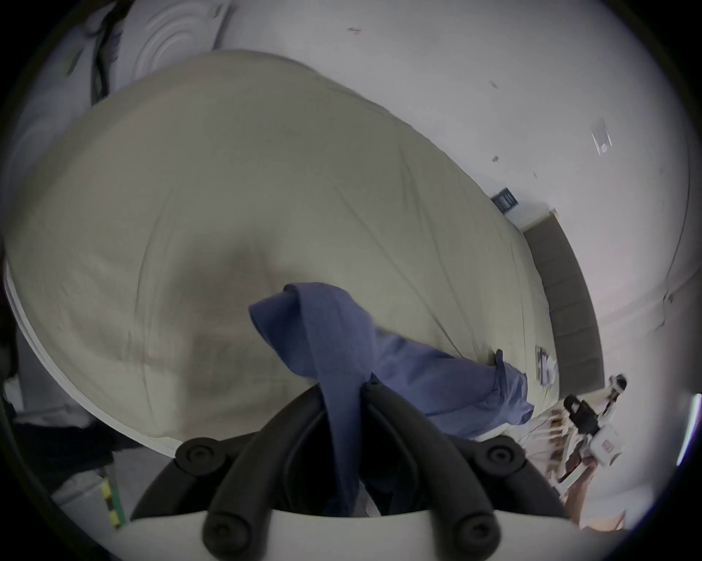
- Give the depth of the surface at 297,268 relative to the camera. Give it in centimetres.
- 25 centimetres, roughly.
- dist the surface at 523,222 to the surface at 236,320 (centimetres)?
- I'd say 172 centimetres.
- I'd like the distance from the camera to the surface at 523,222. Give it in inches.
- Around 44 inches.
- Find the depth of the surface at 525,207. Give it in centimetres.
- It's roughly 106 centimetres from the lens.
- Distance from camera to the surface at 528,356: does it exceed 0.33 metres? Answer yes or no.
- yes
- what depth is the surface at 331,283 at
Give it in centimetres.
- Its depth is about 26 centimetres.
